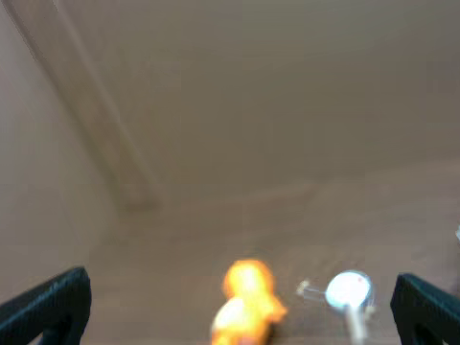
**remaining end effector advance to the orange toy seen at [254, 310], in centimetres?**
Still 17.6 centimetres.

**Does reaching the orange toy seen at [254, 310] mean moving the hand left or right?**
I'm going with right.

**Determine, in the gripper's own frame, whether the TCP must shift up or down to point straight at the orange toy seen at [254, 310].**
Shift down.

